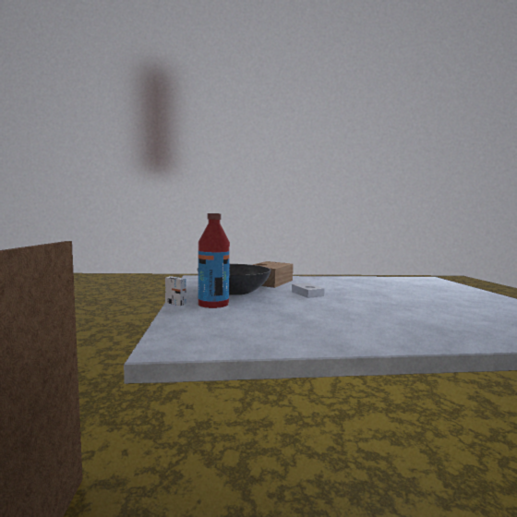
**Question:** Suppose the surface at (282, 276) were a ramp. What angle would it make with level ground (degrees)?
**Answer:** 90

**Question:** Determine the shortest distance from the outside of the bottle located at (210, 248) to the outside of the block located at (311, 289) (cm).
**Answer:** 20.2

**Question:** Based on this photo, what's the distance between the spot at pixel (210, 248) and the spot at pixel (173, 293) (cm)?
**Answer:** 13.5

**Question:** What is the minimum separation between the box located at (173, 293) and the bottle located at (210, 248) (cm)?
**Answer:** 2.6

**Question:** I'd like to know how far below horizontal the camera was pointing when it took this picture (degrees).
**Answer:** 7

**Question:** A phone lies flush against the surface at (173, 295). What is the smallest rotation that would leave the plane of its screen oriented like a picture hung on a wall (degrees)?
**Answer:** 0

